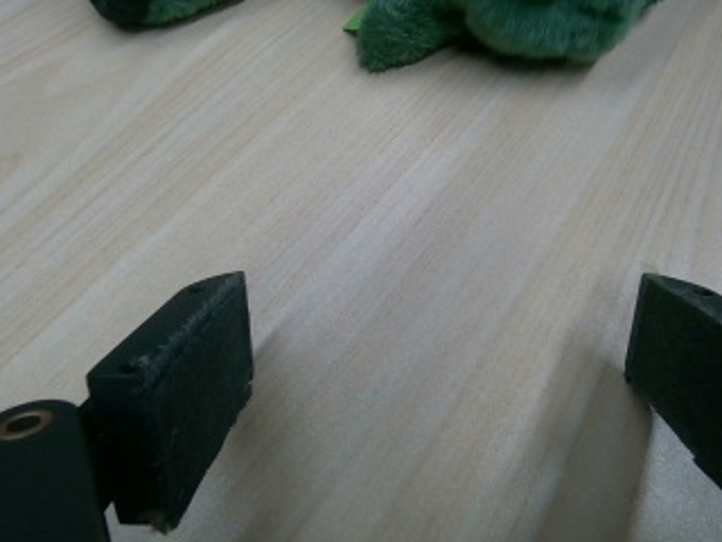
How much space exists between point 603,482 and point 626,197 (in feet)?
0.230

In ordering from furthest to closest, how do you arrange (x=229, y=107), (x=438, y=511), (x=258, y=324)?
1. (x=229, y=107)
2. (x=258, y=324)
3. (x=438, y=511)

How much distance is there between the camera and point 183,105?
0.475ft

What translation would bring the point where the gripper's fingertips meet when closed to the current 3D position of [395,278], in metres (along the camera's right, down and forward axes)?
(-0.010, -0.006, 0.002)

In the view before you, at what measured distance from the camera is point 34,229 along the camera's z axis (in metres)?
0.127

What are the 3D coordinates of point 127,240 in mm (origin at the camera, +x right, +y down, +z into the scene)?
(-57, -7, 124)

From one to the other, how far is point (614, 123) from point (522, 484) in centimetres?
10.1

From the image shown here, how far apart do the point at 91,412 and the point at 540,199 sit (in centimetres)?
10.5

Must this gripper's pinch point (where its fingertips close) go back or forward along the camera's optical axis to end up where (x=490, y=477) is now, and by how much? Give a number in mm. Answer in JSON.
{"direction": "back", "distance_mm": 20}

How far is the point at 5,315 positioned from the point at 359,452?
0.086 meters

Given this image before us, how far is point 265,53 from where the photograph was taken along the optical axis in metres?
0.154

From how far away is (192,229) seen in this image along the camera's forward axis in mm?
124

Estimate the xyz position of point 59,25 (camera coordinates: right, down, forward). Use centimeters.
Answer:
(-9.7, -7.9, 16.5)

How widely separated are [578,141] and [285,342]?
0.310 feet

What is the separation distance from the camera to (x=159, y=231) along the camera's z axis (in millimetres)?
125

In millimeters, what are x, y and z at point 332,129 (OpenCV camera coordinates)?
(-8, -39, 137)

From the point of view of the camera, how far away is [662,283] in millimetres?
79

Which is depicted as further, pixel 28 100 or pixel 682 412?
pixel 28 100

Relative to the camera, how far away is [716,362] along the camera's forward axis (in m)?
0.064

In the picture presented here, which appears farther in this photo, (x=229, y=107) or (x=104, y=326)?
(x=229, y=107)

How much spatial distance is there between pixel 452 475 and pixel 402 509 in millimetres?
11

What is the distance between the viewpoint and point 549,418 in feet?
0.318

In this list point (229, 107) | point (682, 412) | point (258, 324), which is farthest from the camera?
point (229, 107)

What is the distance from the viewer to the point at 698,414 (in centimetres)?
6.7

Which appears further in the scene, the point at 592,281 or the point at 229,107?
the point at 229,107

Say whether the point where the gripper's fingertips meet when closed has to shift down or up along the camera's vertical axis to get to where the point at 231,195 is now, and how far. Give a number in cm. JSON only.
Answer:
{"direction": "up", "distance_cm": 2.7}

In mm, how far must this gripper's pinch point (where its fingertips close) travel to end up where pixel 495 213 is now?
28
